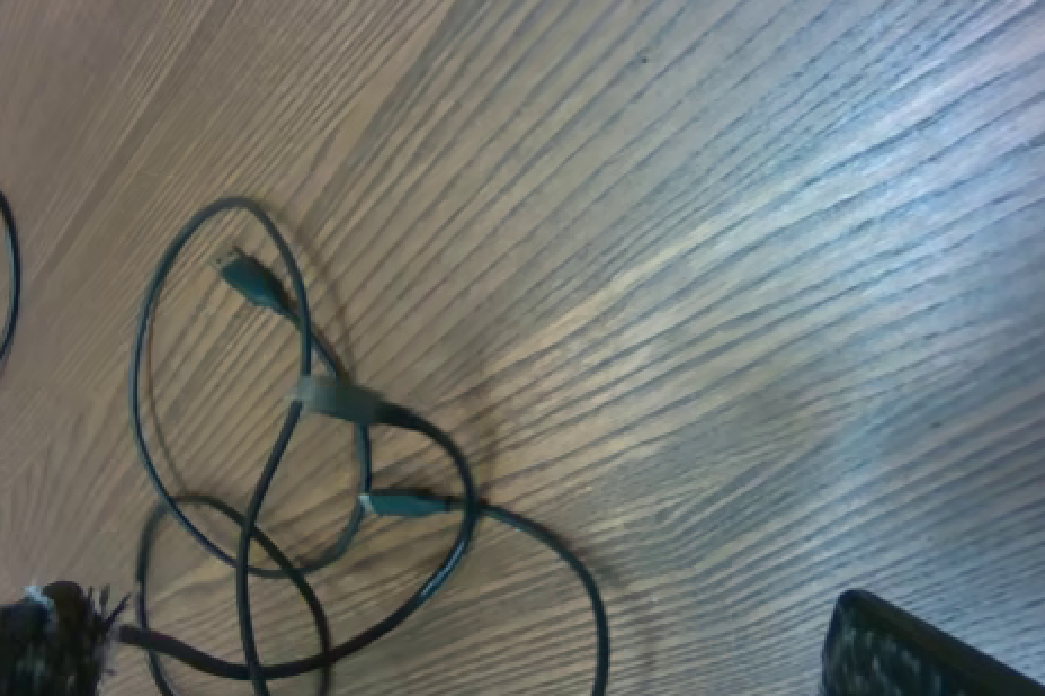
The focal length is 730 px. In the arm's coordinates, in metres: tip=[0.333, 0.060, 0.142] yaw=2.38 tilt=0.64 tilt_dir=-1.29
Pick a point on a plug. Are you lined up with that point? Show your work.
Plug: at (242, 269)
Where the gripper would land, going straight down: (746, 421)
Gap right in the picture: about -0.226 m
Gap up in the picture: about 0.046 m
Picture right, in the arm's axes = (cos(yaw), sin(yaw)) = (cos(2.38), sin(2.38)) = (-0.724, 0.690)
Picture up, in the arm's axes = (-sin(yaw), cos(yaw)) = (-0.690, -0.724)
Move = gap right * picture right + gap up * picture up = -0.226 * (-0.724, 0.690) + 0.046 * (-0.690, -0.724) = (0.132, -0.189) m
Goal = tip + move = (0.333, 0.060) + (0.132, -0.189) = (0.465, -0.129) m
Distance to move = sqrt(0.132^2 + (-0.189)^2) = 0.231 m
Lined up (within 0.02 m)? 0.231 >= 0.02, so no
